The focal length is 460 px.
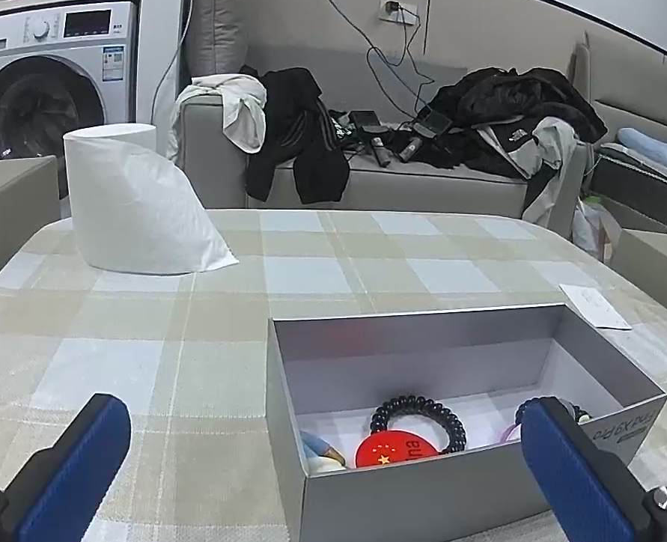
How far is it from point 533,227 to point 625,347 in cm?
31.7

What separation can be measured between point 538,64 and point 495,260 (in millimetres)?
1968

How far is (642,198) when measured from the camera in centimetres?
170.2

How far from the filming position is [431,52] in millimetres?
1848

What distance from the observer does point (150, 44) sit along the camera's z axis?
1189 mm

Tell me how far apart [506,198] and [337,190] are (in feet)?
1.875

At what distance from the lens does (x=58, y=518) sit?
0.064 meters

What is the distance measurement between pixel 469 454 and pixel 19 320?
315mm

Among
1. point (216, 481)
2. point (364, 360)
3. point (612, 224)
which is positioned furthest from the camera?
point (612, 224)

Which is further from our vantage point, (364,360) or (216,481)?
(364,360)

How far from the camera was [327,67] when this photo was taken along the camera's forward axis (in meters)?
1.689

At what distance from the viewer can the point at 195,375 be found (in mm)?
265

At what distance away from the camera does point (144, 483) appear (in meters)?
0.185

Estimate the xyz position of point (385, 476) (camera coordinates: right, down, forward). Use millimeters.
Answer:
(17, 67, 140)

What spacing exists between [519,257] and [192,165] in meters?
0.930

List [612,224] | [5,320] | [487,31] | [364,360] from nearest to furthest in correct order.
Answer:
[364,360] < [5,320] < [612,224] < [487,31]

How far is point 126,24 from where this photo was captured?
1.118m

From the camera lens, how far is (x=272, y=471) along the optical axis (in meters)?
0.206

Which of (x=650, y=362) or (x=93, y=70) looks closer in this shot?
(x=650, y=362)

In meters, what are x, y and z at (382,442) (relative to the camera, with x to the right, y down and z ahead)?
(0.024, 0.082, 0.210)

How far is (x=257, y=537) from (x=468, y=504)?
88 millimetres

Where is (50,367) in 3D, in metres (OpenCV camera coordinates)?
(-0.178, 0.061, 0.247)

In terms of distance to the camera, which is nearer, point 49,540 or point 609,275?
point 49,540
